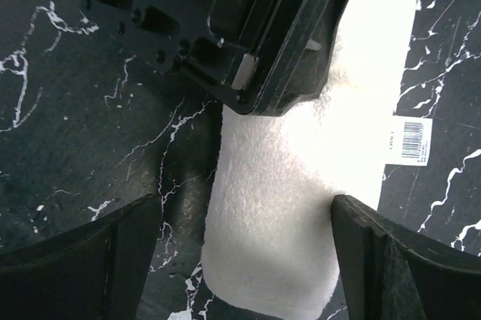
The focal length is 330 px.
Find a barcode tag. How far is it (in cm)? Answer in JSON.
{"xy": [409, 141], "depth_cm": 20.4}
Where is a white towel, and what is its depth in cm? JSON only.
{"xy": [304, 156], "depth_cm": 15.3}
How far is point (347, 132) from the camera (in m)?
0.16
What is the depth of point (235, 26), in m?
0.08
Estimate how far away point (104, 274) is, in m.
0.09
